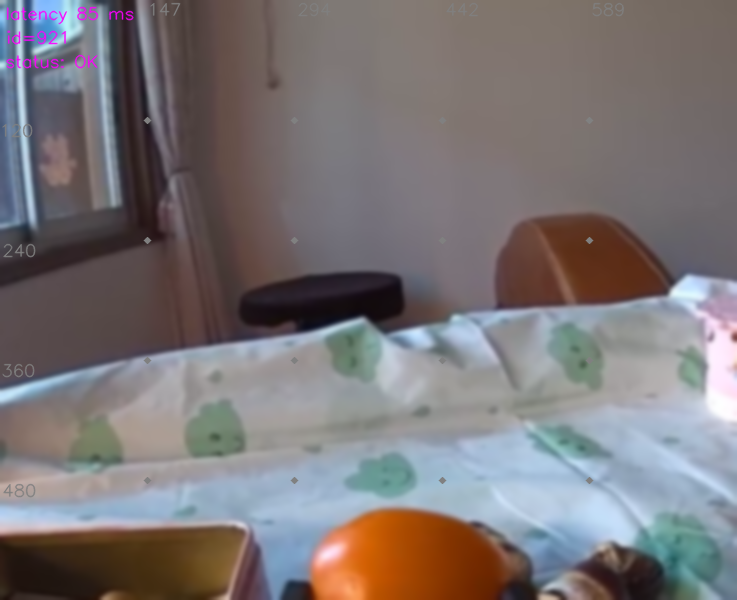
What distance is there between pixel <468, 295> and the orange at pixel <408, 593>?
around 249.5 cm
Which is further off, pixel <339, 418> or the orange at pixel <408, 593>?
pixel <339, 418>
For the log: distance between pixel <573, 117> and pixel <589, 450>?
around 228.2 cm
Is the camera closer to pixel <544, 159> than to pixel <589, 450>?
no
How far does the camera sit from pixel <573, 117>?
around 237.7 cm
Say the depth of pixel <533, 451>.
around 38.2 cm
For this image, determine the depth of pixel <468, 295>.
around 255.8 cm
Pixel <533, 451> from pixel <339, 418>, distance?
around 13.8 cm
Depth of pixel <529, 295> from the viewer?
around 167.4 cm
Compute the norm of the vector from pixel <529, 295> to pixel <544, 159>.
around 97.7 cm
